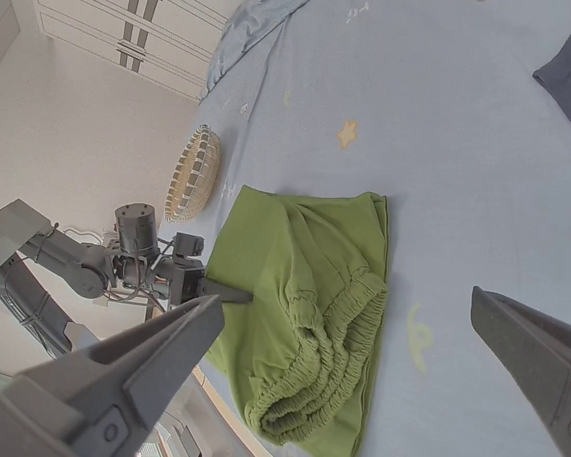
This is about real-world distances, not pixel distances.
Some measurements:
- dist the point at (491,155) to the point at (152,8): 197 centimetres
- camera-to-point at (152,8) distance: 127 centimetres
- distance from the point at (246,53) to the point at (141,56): 159 centimetres
